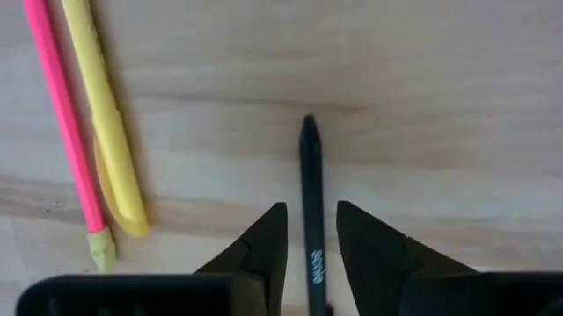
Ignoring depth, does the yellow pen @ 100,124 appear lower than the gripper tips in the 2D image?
No.
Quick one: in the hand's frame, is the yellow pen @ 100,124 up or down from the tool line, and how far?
It's 2.5 cm up.
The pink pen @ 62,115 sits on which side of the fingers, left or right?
From what I can see, left.
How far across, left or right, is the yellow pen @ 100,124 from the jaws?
I'd say 10.1 cm left.
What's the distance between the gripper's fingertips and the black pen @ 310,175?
I'd put it at 2.8 cm.
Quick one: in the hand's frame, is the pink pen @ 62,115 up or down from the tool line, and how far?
Estimate: 2.8 cm up.
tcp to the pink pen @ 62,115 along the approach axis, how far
Something like 4.7 cm.
